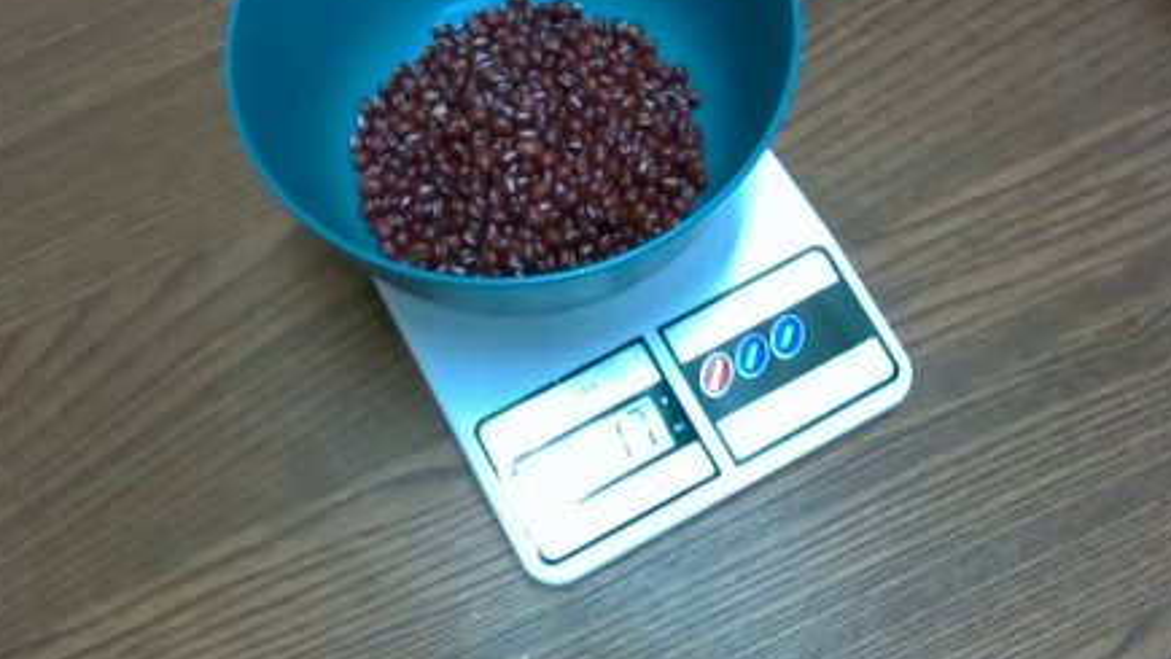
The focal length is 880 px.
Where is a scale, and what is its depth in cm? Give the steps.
Pixel: (628, 404)
Opposite edges: (458, 443), (835, 245)
Apparent size = √((835 - 458)² + (443 - 245)²) = 426 px
Actual size ≈ 15.1 cm
Depth = focal length · actual size / apparent size = 880 · 15.1 / 426 = 31.2 cm
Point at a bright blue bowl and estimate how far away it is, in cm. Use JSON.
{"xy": [345, 1], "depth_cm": 29.9}
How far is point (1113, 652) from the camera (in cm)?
28.7
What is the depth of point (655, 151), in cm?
29.4
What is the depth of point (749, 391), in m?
0.304
